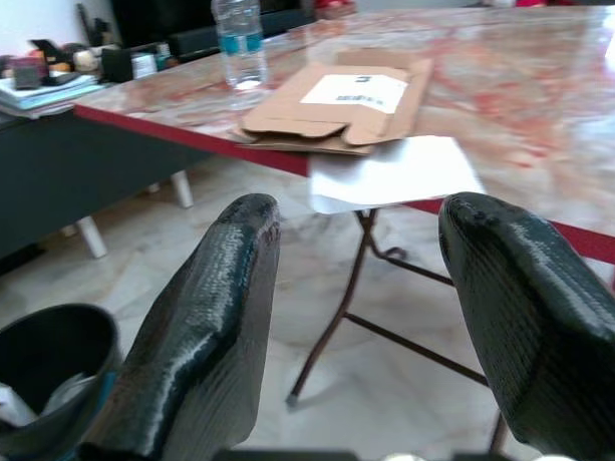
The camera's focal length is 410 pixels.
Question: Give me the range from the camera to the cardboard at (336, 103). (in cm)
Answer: 41.3 centimeters or so.

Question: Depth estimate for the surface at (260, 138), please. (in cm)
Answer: About 37.6 centimeters from the camera.

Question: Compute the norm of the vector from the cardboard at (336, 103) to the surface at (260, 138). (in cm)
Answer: roughly 9.3 centimeters

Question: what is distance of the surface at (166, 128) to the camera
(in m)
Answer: Somewhere near 0.460 meters.

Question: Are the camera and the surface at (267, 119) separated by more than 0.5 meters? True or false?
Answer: False

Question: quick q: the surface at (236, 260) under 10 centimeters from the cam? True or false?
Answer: True

